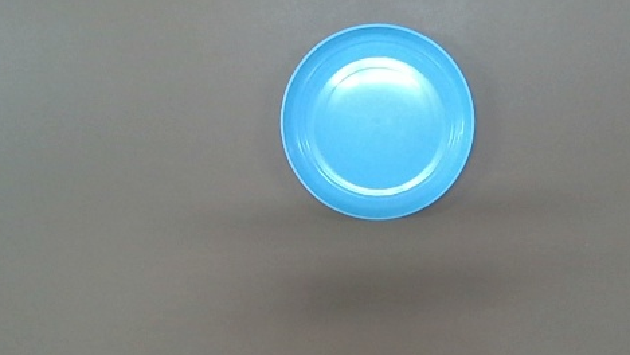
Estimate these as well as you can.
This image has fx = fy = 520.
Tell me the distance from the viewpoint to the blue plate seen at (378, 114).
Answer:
About 54.3 centimeters.
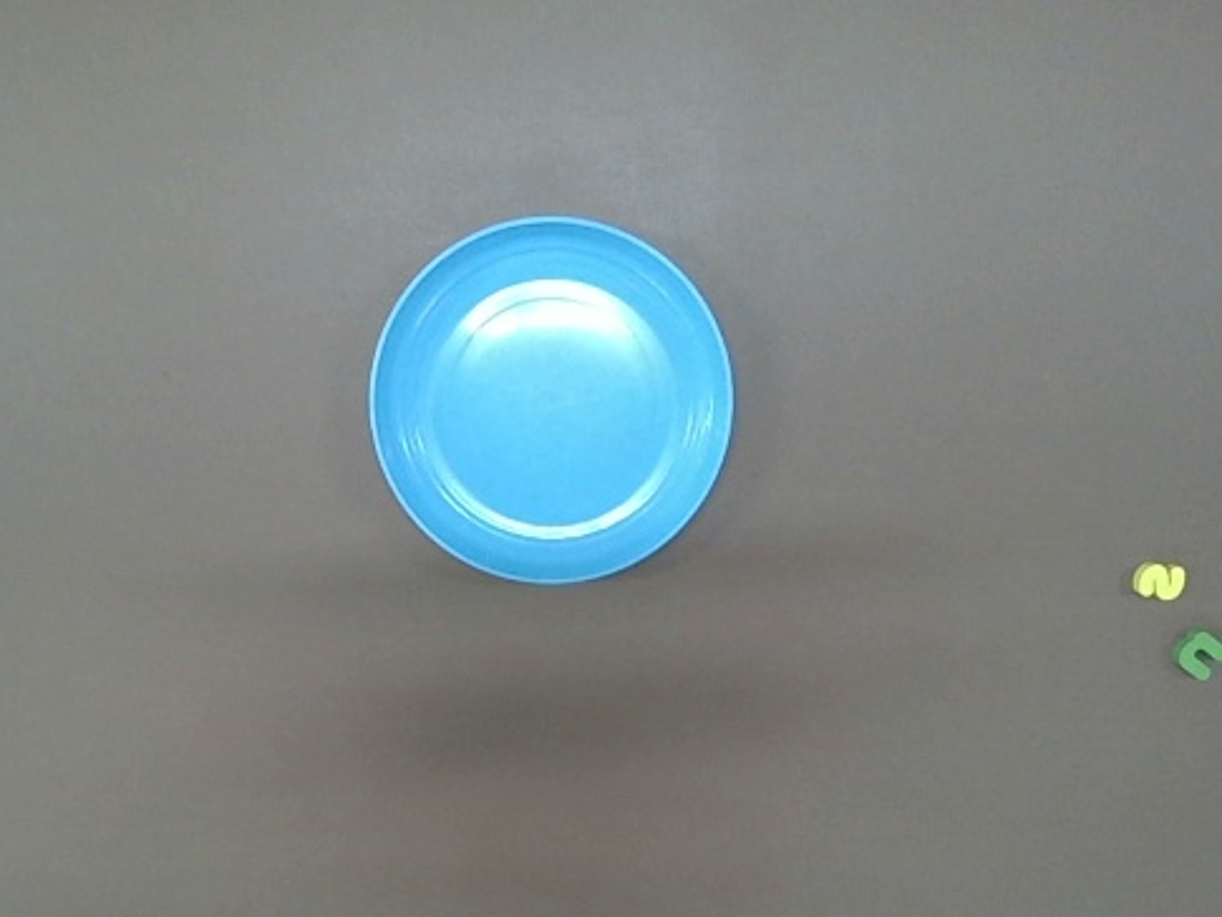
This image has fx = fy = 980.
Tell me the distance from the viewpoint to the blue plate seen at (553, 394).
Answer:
About 54.5 centimeters.
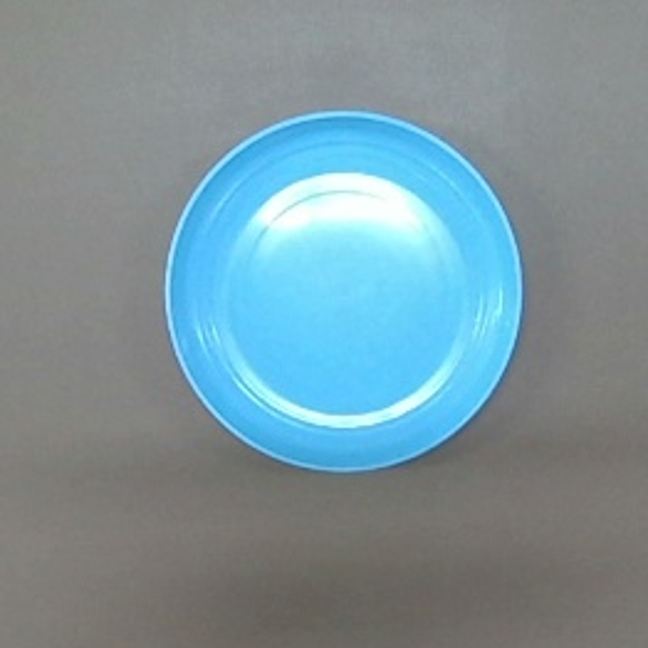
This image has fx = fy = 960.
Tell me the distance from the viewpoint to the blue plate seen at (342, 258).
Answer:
About 54.1 centimeters.
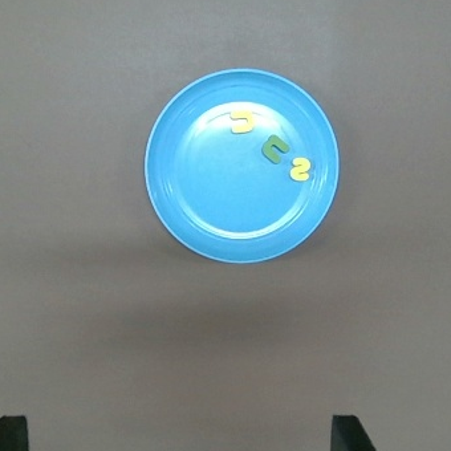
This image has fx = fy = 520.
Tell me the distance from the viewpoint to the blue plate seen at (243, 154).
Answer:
About 53.8 centimeters.
